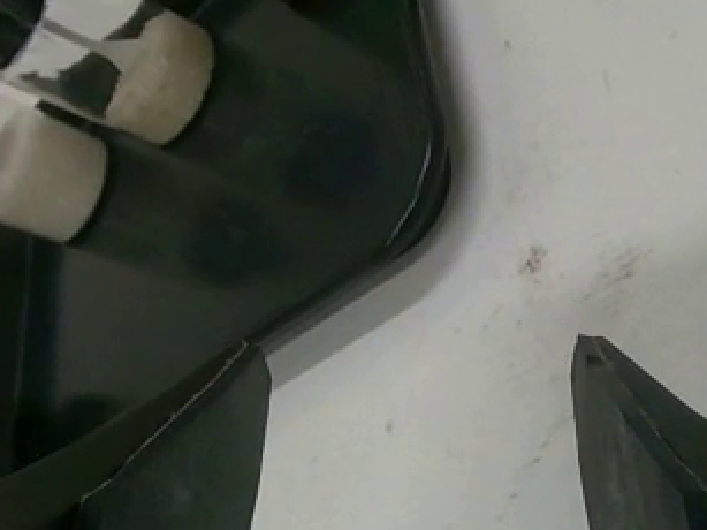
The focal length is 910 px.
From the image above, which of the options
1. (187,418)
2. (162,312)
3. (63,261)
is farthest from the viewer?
(63,261)

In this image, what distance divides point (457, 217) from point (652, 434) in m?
0.198

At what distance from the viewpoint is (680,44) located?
0.244 m

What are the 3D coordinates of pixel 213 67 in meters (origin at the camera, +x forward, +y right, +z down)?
(0.444, -0.067, -0.095)

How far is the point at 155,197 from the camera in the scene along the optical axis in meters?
0.455

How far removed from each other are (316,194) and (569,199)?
122 mm

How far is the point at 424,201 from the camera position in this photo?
0.914 feet

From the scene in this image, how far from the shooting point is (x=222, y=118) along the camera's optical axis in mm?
428

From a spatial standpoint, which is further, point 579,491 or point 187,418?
point 579,491

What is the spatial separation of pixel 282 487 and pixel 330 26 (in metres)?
0.188

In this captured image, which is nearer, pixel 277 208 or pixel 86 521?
pixel 86 521

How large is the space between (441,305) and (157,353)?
168 millimetres

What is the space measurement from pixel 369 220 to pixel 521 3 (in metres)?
0.091

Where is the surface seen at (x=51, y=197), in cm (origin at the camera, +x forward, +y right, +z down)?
(48.5, -15.5, -3.6)

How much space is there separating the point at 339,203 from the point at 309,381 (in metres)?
0.066

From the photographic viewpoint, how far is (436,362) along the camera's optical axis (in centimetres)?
28.1

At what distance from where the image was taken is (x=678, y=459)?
9.0 cm

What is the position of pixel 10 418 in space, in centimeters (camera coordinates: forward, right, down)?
(49.9, -18.0, 8.1)

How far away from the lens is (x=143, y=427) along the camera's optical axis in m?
0.108

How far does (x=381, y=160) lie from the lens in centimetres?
32.9

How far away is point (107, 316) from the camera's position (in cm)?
45.7

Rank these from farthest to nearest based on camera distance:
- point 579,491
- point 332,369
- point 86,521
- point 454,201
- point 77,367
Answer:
point 77,367 → point 332,369 → point 454,201 → point 579,491 → point 86,521

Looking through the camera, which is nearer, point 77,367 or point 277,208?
point 277,208
